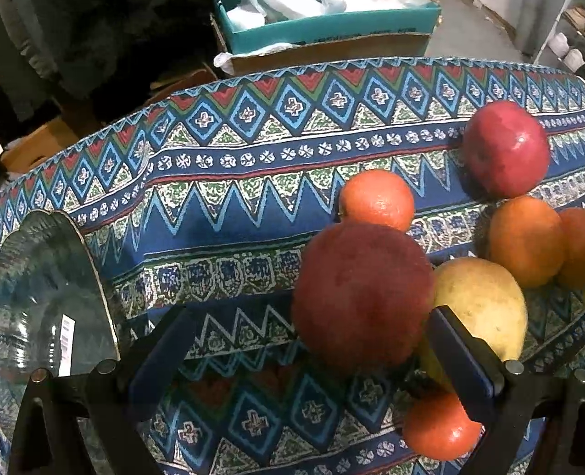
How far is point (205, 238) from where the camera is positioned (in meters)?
0.162

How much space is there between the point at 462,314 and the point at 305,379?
0.291 feet

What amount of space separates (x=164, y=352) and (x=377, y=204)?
0.119 m

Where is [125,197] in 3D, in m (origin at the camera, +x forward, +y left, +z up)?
(0.192, 0.132, 0.030)

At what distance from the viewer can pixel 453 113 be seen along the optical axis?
20.1 cm

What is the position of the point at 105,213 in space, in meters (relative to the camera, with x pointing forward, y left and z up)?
(0.194, 0.154, 0.017)

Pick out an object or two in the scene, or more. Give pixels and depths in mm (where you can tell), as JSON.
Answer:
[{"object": "blue patterned cloth", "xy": [243, 172], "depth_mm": 185}, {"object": "yellow pear", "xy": [479, 306], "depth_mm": 99}, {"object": "glass bowl", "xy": [43, 296]}, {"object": "teal box", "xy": [325, 25], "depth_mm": 300}, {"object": "dark red apple", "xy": [362, 294], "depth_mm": 97}]

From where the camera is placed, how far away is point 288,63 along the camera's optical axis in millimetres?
347

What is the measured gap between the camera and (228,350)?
14.1 centimetres

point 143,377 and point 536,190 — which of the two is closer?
point 143,377

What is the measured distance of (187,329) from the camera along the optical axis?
4.06 inches

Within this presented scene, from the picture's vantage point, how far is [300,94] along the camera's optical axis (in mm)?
201

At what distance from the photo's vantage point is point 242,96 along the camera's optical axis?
0.652 feet

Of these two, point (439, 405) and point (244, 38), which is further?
point (244, 38)

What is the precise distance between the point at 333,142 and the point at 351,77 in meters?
0.065

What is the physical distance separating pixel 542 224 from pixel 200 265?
0.692 feet

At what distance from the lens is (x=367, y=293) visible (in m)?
0.096

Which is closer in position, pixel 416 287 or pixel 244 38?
pixel 416 287
